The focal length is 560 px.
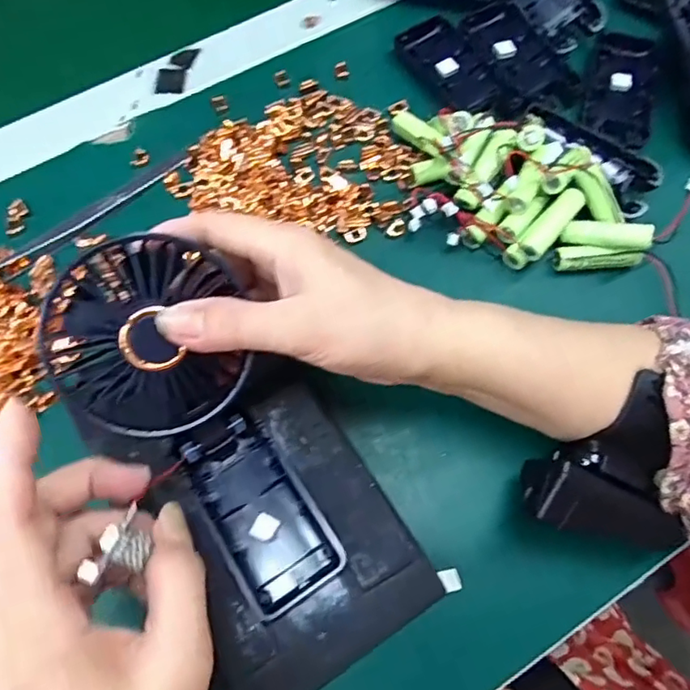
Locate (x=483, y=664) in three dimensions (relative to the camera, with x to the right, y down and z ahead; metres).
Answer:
(0.069, 0.159, 0.278)

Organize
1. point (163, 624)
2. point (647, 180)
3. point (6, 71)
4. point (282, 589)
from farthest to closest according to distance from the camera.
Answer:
point (6, 71) → point (647, 180) → point (282, 589) → point (163, 624)

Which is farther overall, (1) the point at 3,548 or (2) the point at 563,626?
(2) the point at 563,626

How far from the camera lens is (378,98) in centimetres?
38.6

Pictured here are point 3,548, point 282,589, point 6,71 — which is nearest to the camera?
point 3,548

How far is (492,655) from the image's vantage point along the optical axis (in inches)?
10.99

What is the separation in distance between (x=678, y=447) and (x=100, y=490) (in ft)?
0.789

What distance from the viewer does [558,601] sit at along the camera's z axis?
28.3cm

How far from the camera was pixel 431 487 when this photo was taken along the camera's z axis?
0.993 ft

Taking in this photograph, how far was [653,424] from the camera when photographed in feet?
0.793

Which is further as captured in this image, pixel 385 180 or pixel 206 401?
pixel 385 180

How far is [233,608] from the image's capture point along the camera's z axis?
0.245 m

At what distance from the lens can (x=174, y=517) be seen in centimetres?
22.8

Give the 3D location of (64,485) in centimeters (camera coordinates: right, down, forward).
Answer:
(-10.6, 5.3, 21.0)

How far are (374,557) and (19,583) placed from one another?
0.468 ft

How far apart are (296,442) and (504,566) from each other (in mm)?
130

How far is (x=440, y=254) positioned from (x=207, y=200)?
15.1 centimetres

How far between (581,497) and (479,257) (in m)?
0.157

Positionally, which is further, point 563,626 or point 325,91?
point 325,91

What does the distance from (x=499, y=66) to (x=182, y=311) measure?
29.4 cm

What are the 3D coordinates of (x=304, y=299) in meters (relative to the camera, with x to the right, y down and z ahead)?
(-0.017, -0.019, 0.233)

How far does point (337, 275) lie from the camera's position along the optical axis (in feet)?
0.778

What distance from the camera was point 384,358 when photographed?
24.0cm
